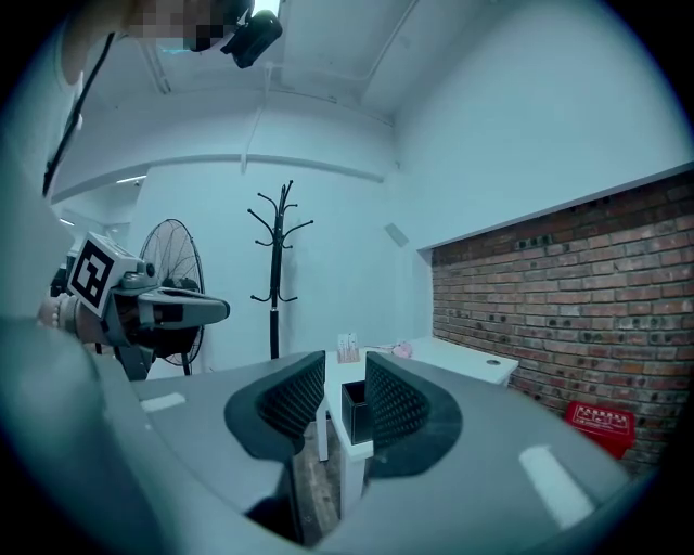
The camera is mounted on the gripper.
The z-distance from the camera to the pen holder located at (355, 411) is 25.9cm.
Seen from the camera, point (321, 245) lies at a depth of 115.0cm.
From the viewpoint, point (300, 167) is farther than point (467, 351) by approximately 47.3cm.
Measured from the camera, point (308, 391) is 8.2cm away.
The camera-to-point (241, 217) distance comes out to 100.0cm.
